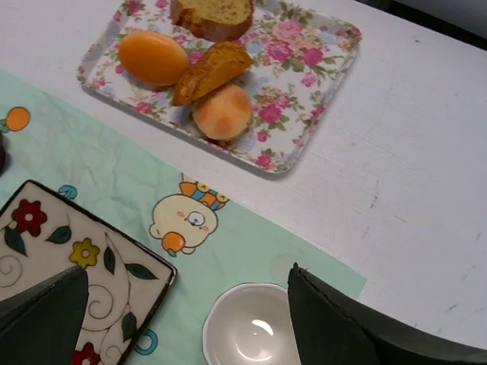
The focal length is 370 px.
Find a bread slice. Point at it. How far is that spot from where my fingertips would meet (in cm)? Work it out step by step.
Where the fingertips would meet: pixel (187, 275), depth: about 14.9 cm
Bread slice: pixel (225, 61), depth: about 39.2 cm
Ahead = object depth - fingertip depth = 39.2 - 14.9 = 24.3 cm
Right of the fingertips: about 3.0 cm
Down from the fingertips: about -19.9 cm
Distance = sqrt(ahead^2 + right^2 + down^2) = sqrt(24.3^2 + 3.0^2 + (-19.9)^2) = 31.6 cm
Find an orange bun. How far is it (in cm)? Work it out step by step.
Pixel: (153, 57)
Edges: (141, 81), (164, 35)
Apparent span = sqrt((164 - 141)^2 + (81 - 35)^2) = 51 px
Real span: about 5.6 cm
Depth = focal length * real span / apparent span = 370 * 5.6 / 51 = 40.6 cm
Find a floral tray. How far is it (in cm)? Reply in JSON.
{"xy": [303, 49], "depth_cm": 44.5}
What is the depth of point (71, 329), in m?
0.130
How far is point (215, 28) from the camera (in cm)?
44.5
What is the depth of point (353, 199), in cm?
39.4
